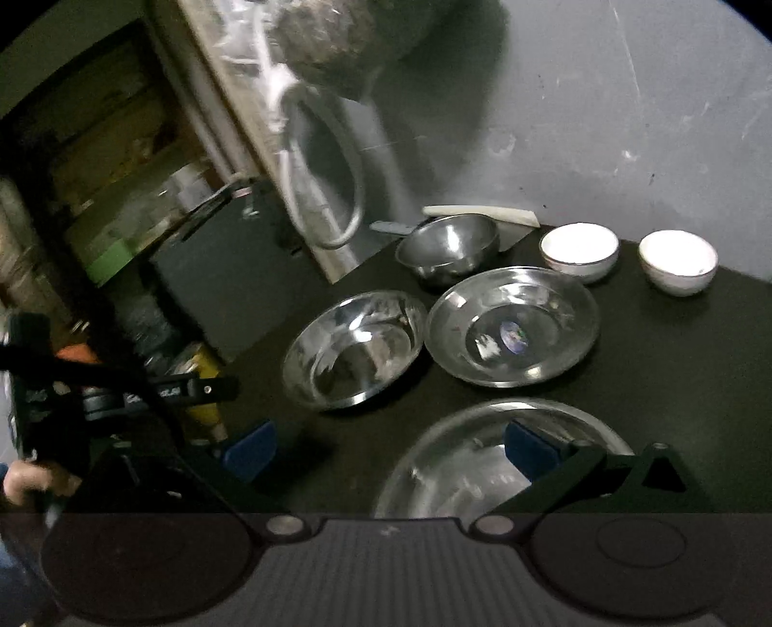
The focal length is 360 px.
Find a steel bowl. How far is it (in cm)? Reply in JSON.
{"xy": [365, 340], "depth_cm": 36.8}
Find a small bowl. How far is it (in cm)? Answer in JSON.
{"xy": [583, 251], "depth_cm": 30.8}
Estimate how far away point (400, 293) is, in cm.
36.5
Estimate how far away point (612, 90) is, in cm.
25.2
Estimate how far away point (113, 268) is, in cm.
135.3
